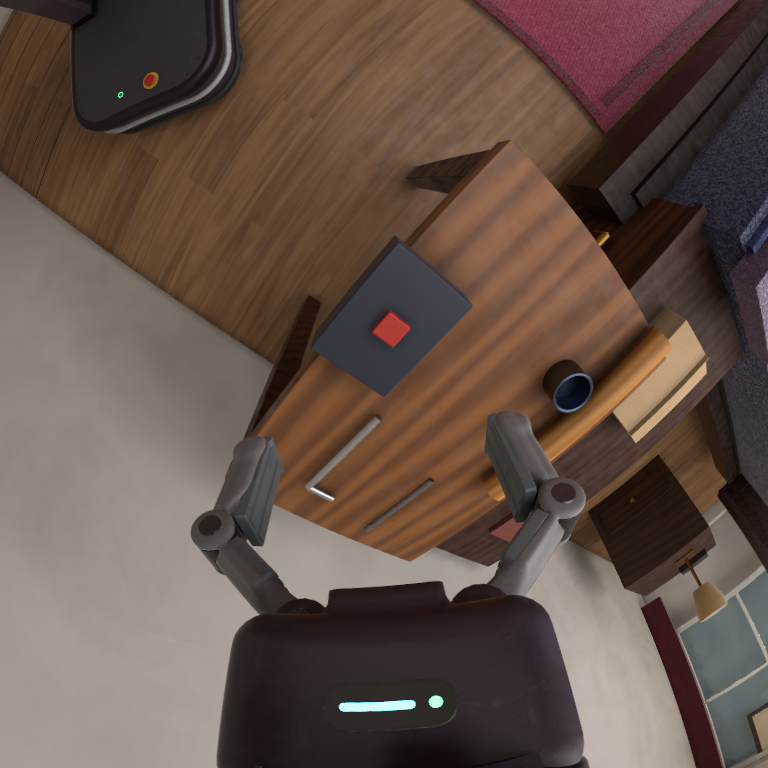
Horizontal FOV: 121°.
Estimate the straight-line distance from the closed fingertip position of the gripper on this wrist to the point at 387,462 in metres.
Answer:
0.406

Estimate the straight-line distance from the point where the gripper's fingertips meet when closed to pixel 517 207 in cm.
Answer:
32.8

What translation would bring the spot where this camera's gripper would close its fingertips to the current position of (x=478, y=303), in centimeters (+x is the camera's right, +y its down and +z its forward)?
(10.7, -11.0, 27.3)

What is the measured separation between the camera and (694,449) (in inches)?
68.29

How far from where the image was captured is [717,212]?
51.8 centimetres

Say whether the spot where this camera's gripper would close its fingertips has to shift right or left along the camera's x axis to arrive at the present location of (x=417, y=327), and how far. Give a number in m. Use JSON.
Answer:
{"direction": "right", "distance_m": 0.034}

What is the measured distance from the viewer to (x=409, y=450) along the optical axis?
50.3 cm

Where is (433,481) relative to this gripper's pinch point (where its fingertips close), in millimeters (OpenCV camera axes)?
(76, 128, 413)

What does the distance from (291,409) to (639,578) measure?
2025mm

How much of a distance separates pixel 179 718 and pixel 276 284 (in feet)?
3.896

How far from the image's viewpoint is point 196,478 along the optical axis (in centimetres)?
75.0

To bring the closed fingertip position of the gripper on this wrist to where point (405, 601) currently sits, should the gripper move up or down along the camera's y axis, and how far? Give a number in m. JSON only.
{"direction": "down", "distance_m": 0.019}

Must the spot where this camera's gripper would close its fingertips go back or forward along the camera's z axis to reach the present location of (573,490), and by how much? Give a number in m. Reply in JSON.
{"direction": "back", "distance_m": 0.038}

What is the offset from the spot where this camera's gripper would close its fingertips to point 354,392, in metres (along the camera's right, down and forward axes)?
(-0.036, -0.009, 0.329)

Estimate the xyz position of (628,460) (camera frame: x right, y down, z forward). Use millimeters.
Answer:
(769, 241, 945)

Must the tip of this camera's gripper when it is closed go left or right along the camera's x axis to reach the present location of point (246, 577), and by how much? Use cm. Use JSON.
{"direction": "left", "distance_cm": 3.0}

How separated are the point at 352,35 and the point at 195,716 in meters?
1.639

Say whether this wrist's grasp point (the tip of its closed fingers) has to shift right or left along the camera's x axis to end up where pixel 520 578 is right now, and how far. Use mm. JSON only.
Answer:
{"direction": "right", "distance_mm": 31}

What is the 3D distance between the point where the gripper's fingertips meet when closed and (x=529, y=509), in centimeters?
5.2

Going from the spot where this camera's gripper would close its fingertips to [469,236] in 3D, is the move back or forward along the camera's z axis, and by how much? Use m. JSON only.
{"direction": "forward", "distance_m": 0.232}
